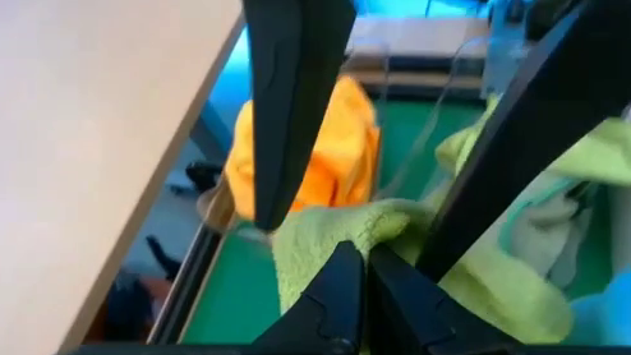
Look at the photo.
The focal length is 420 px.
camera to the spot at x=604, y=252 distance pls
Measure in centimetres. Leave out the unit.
37.3
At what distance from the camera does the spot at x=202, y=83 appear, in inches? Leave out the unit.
25.5
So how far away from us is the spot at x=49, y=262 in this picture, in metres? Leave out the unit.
0.532
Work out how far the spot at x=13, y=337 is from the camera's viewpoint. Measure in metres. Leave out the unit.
0.484
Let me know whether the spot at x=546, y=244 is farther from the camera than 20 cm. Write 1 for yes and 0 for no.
1
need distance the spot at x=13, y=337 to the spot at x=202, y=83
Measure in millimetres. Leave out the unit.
412
